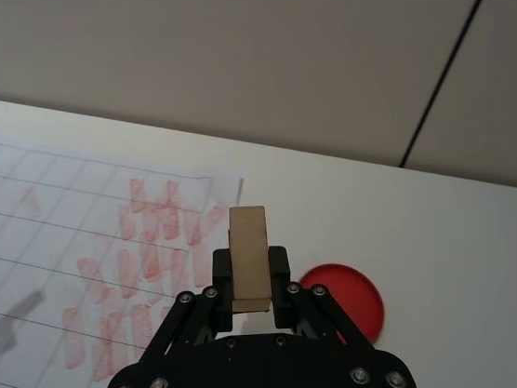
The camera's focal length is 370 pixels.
- Could you estimate how far the stamp is from the camera in cm? Round it. Tell me briefly.
- 16 centimetres, roughly.
- Does the stamp measure wider than 3 centimetres across? Answer yes or no.
- no
- What's the end-to-end length of the stamp in cm? Round it. Tell me briefly.
- Around 5 centimetres long.
